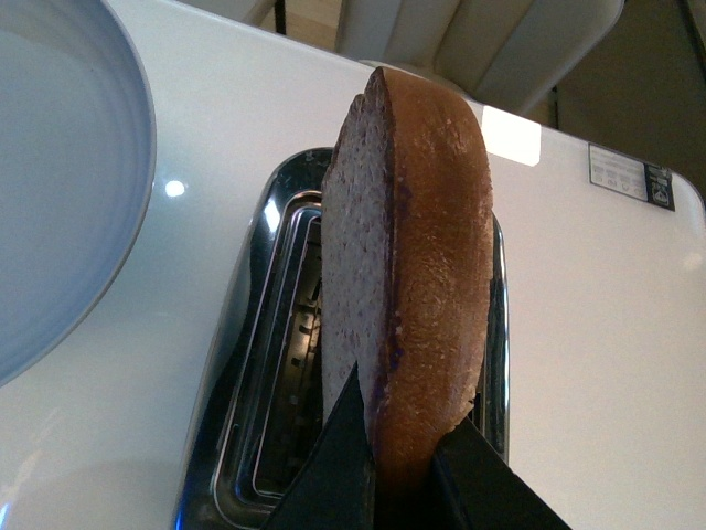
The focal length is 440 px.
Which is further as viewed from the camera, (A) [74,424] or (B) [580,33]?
(B) [580,33]

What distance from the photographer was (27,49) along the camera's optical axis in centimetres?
18.5

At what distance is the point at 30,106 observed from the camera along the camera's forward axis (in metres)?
0.18

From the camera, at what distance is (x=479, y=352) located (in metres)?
0.08

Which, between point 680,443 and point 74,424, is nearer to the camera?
point 74,424

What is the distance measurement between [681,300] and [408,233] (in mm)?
624

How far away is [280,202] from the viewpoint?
0.24 meters

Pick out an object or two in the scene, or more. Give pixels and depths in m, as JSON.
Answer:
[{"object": "bread", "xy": [426, 220], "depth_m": 0.072}]

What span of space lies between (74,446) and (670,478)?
1.831 feet

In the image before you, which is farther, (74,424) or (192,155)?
(192,155)

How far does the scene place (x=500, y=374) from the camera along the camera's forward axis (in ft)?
0.78

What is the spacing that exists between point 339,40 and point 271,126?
1.762ft

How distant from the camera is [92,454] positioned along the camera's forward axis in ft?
1.11

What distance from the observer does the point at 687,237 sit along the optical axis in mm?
592

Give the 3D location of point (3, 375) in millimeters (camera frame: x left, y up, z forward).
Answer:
(119, -36, 148)

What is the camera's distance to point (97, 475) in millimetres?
335

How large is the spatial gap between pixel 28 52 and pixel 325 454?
0.705 ft

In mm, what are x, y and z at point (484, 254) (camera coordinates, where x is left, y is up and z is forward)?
(-23, 3, 76)
